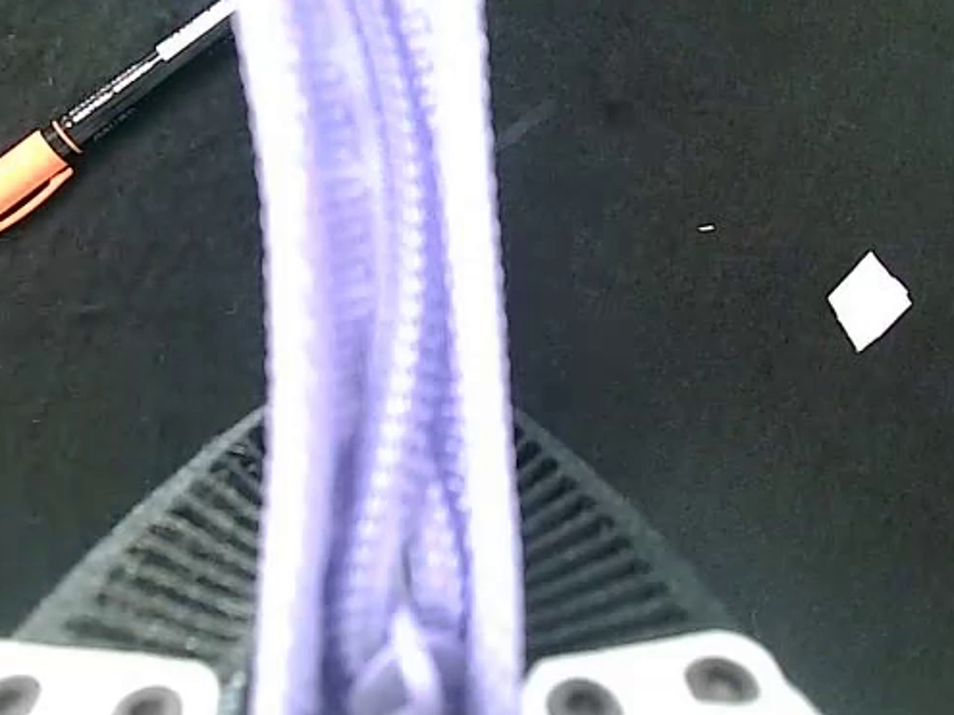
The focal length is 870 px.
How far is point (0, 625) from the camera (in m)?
0.247
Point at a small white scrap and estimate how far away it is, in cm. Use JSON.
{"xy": [870, 299], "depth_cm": 26.5}
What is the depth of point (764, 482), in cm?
26.3
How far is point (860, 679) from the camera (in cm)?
26.6
